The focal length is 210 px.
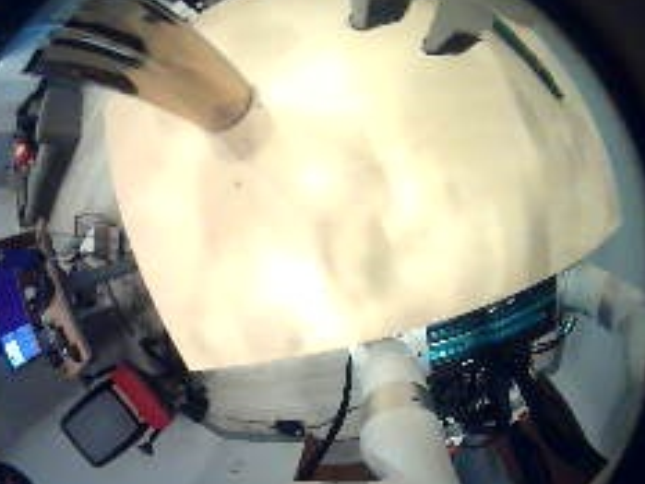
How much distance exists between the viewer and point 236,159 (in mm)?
293

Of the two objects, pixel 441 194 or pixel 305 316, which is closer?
pixel 441 194

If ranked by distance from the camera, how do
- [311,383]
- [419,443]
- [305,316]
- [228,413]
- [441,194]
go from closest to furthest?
[419,443], [441,194], [305,316], [311,383], [228,413]

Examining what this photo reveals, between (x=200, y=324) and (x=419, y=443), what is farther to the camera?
(x=200, y=324)

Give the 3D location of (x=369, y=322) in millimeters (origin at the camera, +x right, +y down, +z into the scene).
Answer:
(73, 115, 291)

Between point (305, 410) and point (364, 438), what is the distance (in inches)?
51.99

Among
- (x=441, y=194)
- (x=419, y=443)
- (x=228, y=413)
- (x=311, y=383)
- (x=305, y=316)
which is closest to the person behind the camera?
(x=419, y=443)

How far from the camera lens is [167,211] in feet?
1.028

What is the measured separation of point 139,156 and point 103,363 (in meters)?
2.123

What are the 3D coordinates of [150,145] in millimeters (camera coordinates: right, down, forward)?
(-318, -211, 307)

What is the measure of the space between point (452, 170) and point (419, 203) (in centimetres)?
7.0

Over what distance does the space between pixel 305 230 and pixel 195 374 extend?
1654 mm

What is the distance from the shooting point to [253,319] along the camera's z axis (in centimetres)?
31.2

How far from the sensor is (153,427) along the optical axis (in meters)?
0.687

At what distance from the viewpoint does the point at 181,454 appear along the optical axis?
831 millimetres

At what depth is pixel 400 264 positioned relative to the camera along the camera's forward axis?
28.0 centimetres

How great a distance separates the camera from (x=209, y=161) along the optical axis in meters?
0.298

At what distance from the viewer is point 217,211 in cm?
30.4

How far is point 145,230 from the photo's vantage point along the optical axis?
323 mm

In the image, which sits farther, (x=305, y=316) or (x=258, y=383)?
(x=258, y=383)

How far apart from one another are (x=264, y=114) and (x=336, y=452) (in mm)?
1976

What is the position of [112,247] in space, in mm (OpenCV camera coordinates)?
(-1517, -45, 1042)

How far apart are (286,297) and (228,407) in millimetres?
1626
